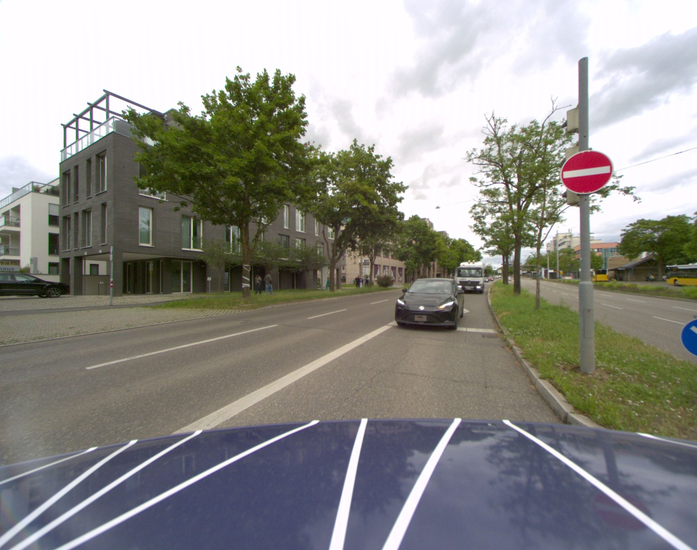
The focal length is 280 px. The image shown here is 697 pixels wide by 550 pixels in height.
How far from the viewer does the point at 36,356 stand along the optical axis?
19.6 ft

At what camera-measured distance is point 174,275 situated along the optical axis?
22879mm

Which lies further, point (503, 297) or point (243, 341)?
point (503, 297)

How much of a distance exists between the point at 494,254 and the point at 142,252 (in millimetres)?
45682

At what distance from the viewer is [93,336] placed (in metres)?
7.67

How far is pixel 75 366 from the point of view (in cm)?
527

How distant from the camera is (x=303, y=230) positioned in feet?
111

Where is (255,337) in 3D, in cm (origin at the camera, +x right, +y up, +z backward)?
(-243, -169, -752)

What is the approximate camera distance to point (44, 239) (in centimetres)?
2808

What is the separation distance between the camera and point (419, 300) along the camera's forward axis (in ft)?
29.6

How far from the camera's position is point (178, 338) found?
24.1 ft

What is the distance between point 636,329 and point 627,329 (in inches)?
15.0

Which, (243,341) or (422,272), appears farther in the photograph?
(422,272)

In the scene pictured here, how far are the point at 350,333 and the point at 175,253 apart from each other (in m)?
18.7

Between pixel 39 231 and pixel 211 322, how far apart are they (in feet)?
101

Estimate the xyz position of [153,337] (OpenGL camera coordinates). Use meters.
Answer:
(-5.07, -1.66, -7.57)

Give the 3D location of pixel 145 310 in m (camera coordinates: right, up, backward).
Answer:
(-9.26, -1.64, -13.30)

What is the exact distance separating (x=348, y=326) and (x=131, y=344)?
5696mm

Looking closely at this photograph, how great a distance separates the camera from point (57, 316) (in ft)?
37.1

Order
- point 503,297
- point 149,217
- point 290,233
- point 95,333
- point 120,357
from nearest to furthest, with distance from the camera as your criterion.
point 120,357, point 95,333, point 503,297, point 149,217, point 290,233

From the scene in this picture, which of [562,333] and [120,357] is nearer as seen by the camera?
[120,357]

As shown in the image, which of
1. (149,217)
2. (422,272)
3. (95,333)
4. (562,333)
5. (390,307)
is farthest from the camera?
(422,272)

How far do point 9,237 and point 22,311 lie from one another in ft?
100
